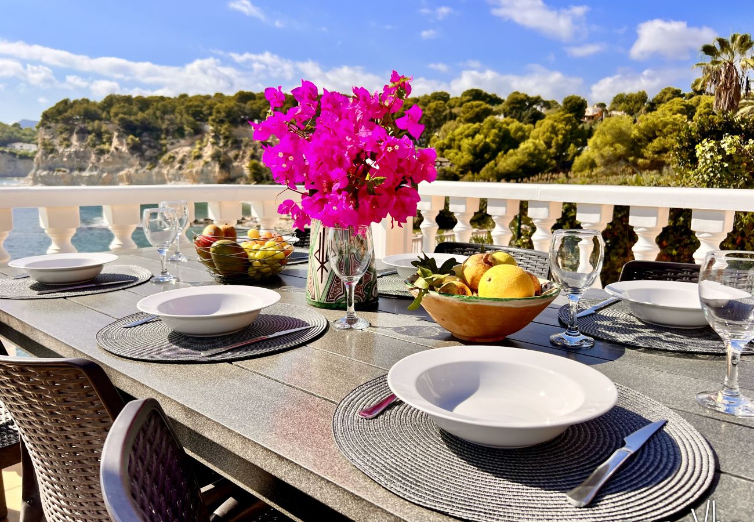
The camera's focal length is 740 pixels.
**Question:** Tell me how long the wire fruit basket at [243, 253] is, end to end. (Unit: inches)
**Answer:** 8.5 inches

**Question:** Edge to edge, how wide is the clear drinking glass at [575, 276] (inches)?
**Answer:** 2.7 inches

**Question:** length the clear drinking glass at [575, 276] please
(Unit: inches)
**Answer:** 7.3 inches

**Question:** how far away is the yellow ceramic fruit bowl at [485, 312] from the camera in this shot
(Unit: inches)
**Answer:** 45.9 inches

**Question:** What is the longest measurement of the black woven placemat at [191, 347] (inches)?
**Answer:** 14.7 inches

